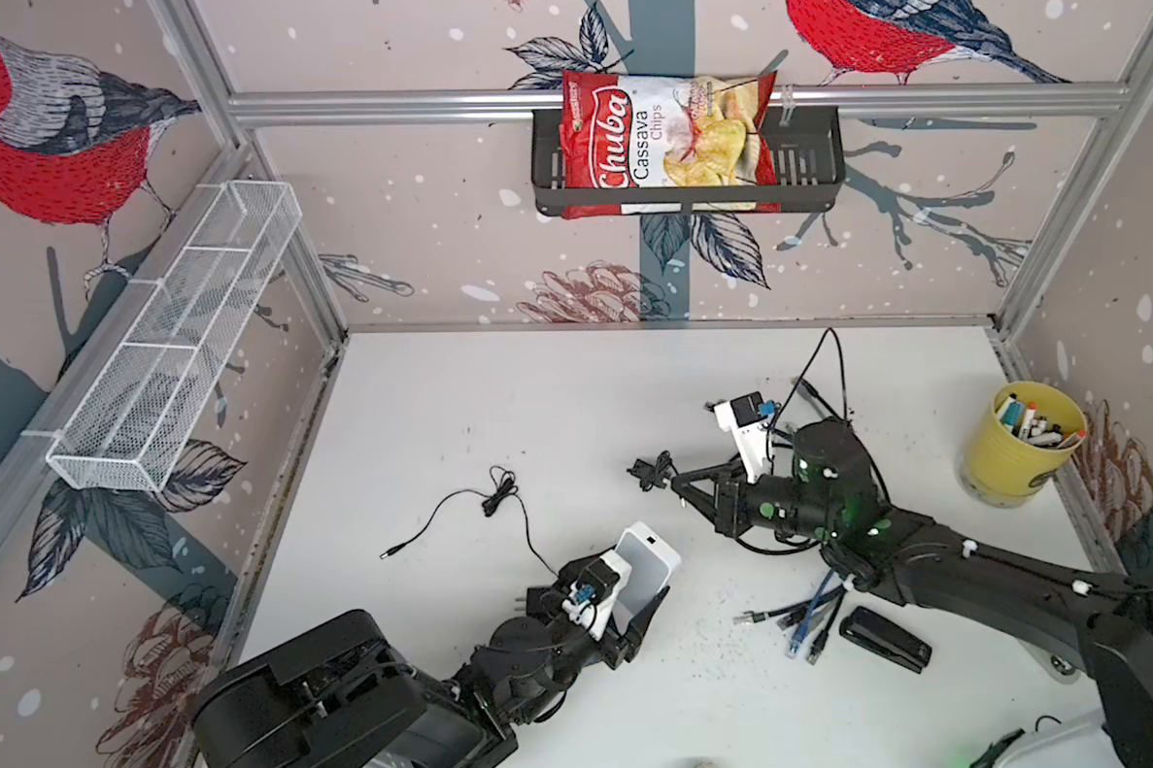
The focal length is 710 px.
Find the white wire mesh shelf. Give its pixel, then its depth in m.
(151, 388), 0.746 m
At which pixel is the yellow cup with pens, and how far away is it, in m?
(1028, 430), 0.937 m
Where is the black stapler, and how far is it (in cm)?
(865, 627), 85.6 cm
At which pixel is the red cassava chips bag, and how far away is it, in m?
(619, 129), 0.906 m
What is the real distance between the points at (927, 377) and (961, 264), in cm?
20.7
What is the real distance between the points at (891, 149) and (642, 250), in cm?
41.4
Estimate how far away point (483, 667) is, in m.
0.629
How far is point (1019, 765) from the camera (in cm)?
61.3
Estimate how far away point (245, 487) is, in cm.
102.3
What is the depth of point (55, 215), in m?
0.709
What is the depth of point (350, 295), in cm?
124.4
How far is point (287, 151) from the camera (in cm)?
103.6
